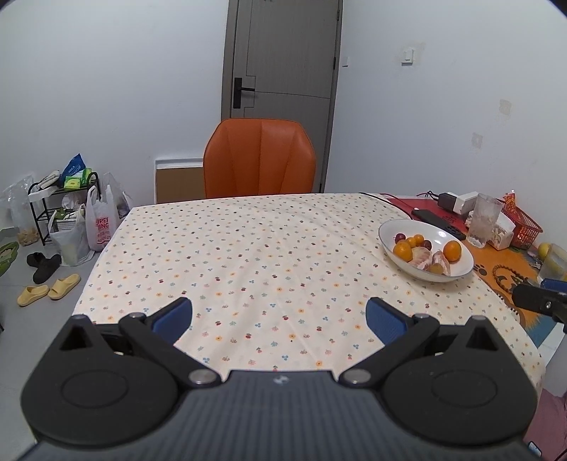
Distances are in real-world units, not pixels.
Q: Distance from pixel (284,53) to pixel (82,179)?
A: About 1.80 m.
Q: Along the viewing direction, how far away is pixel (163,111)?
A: About 1.65 m.
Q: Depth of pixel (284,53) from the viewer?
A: About 1.65 m.
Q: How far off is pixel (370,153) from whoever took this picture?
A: About 1.59 m.
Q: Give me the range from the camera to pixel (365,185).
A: About 1.71 m.
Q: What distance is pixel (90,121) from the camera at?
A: About 1.48 m.
